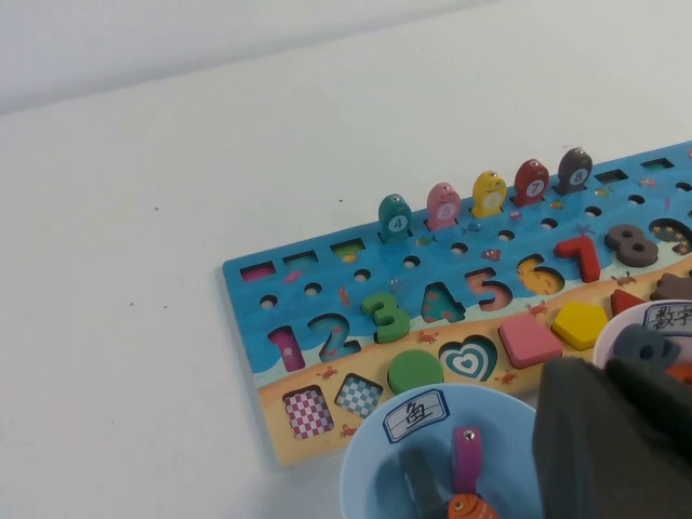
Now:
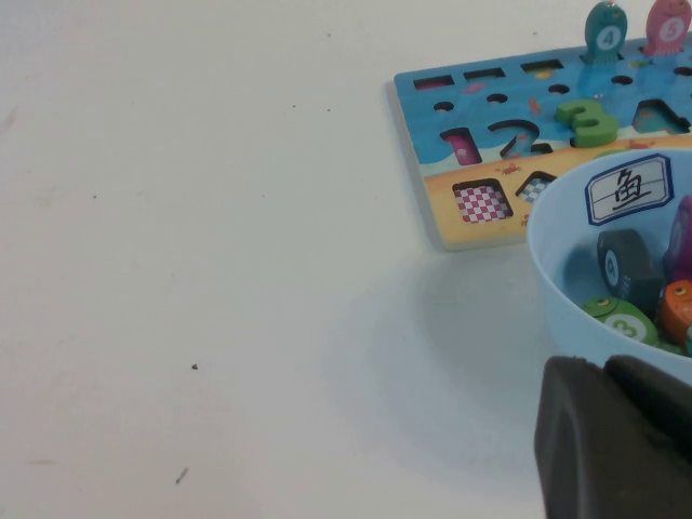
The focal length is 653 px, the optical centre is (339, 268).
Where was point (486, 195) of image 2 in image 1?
[311, 400]
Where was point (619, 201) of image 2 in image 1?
[410, 423]
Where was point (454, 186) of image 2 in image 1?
[284, 396]
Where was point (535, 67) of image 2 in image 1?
[342, 247]
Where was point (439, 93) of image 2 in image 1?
[263, 284]
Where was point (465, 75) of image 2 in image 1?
[284, 260]
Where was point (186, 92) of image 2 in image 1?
[21, 296]
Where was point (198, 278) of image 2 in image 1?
out of view
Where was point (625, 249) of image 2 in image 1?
[417, 472]
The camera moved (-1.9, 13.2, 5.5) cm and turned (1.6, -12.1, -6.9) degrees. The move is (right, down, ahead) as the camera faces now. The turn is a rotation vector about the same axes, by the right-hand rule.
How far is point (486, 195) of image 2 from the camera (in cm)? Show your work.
Same point in image 1: (311, 400)
Lens distortion: small
Without the rotation = (311, 400) rotated by (-1.6, 12.1, 6.9) degrees = (433, 425)
Disparity in y = 425 - 195 = 230 px
Pixels from centre = 425 - 268 = 157 px
Depth = (focal length * move down - pixels from centre * move ahead) / disparity = (653 * 13.2 - 157 * 5.5) / 230 = (8619.6 - 863.5) / 230 = 7756.1 / 230 = 33.7 cm
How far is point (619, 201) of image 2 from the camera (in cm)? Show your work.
Same point in image 1: (410, 423)
Lens distortion: small
Without the rotation = (410, 423) rotated by (-1.6, 12.1, 6.9) degrees = (534, 466)
Disparity in y = 466 - 201 = 265 px
Pixels from centre = 466 - 268 = 198 px
Depth = (focal length * move down - pixels from centre * move ahead) / disparity = (653 * 13.2 - 198 * 5.5) / 265 = (8619.6 - 1089) / 265 = 7530.6 / 265 = 28.4 cm
